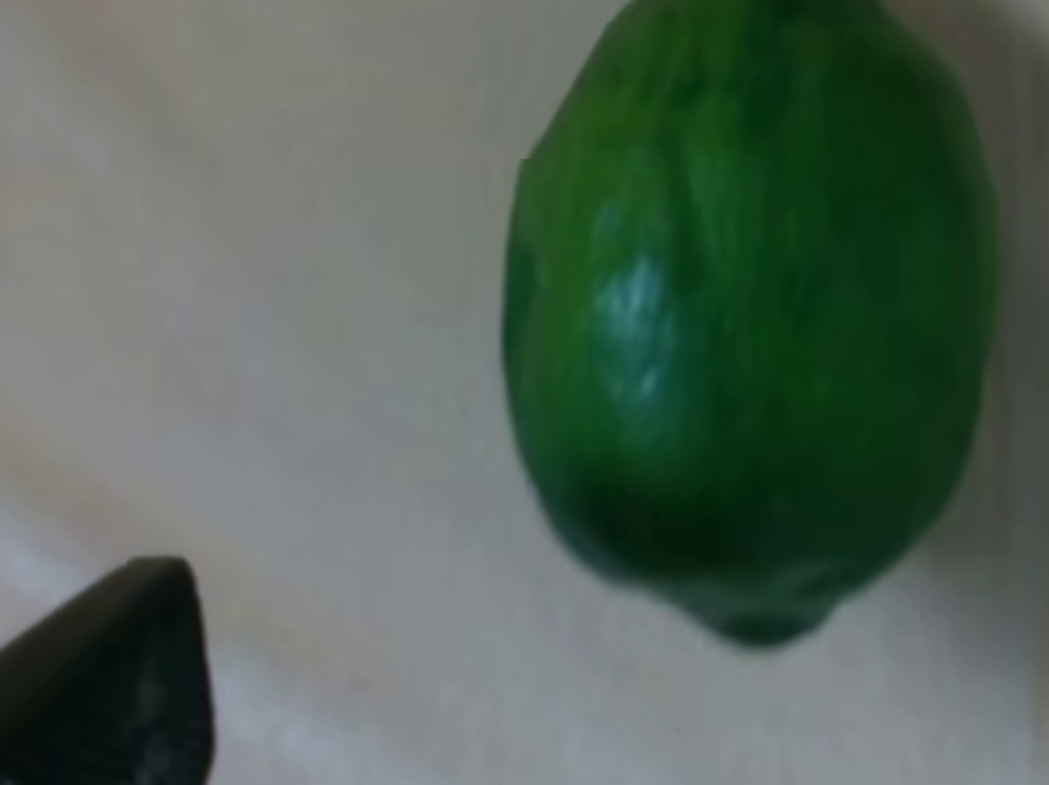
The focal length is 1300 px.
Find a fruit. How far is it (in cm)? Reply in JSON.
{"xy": [749, 286], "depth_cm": 13.7}
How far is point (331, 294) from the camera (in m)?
0.210
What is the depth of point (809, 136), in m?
0.140
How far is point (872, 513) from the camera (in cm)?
14.8
